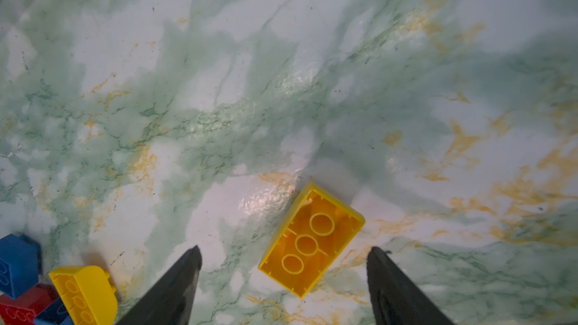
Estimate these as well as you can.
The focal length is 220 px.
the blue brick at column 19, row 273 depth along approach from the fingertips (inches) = 2.9
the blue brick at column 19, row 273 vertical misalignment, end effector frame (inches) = down 4.6
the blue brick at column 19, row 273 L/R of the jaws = left
